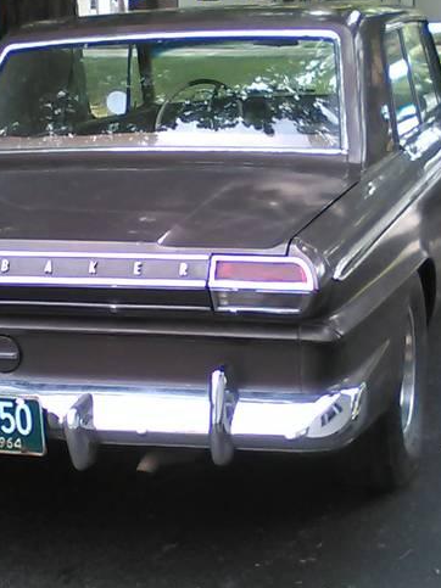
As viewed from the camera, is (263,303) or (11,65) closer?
(263,303)

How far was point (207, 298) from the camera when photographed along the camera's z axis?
294cm

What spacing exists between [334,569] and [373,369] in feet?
2.17

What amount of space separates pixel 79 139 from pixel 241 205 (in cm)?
121

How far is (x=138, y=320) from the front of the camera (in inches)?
121

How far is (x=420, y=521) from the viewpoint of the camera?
3.73m

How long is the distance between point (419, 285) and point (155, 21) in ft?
5.13

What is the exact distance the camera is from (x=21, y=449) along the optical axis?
317 cm

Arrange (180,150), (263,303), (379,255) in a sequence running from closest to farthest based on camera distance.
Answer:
(263,303)
(379,255)
(180,150)

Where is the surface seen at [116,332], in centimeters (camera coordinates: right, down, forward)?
(-30, 11, 311)

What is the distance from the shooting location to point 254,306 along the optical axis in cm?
291

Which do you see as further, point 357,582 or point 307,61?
point 307,61

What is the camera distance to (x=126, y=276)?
296cm

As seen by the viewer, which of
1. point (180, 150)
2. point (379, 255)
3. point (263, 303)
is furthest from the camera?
point (180, 150)

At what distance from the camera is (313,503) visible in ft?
12.7

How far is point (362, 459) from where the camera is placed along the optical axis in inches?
148

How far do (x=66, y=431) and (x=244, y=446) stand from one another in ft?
1.68

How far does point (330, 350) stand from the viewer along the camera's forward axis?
3063mm

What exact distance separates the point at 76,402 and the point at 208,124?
1.58 meters

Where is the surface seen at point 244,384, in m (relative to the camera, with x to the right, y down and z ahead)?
(0.07, 0.26, 3.09)

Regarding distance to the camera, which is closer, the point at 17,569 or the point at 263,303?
the point at 263,303

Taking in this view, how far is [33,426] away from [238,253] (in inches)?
31.7

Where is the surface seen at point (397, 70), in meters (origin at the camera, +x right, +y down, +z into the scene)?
(0.75, -0.95, 4.63)
